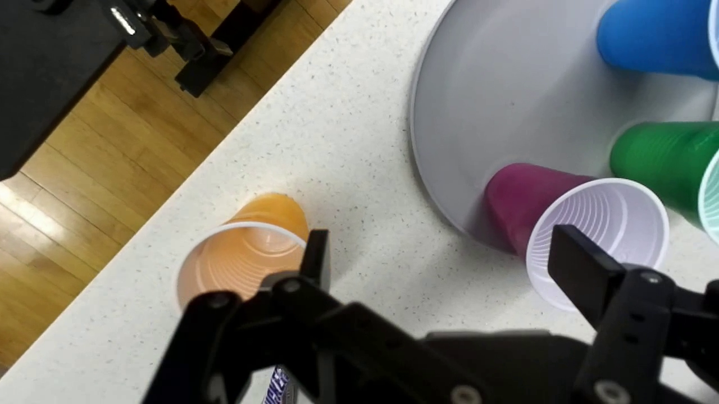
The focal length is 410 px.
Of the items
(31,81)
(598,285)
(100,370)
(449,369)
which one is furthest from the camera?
(100,370)

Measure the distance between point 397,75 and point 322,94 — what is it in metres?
0.063

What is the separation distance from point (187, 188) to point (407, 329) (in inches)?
9.58

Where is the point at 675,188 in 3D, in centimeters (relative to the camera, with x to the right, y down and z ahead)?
(21.3, -0.6, 28.1)

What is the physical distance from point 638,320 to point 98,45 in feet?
1.229

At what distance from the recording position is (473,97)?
34.1 cm

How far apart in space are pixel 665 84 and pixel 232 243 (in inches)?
15.24

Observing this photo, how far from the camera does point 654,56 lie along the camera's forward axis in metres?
0.283

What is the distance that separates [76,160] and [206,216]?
1.068 meters

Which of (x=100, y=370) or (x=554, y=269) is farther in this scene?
(x=100, y=370)

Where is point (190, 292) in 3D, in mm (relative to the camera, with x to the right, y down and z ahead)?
(-109, 60, 258)

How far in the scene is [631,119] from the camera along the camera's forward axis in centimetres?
35.7

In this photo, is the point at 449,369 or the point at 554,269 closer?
the point at 449,369

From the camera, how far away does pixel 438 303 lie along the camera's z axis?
0.399 meters

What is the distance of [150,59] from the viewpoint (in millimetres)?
1105

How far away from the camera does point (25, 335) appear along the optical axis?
1.310m

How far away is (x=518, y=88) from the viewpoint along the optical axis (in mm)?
342

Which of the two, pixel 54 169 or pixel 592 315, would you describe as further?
pixel 54 169

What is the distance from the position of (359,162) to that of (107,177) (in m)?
1.116

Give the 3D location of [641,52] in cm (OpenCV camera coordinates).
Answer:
(19.9, -10.4, 29.4)

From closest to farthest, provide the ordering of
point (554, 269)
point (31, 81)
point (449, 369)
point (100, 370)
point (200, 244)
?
point (449, 369), point (554, 269), point (200, 244), point (31, 81), point (100, 370)

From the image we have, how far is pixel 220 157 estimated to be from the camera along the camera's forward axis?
1.117ft

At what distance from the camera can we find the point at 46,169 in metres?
1.169
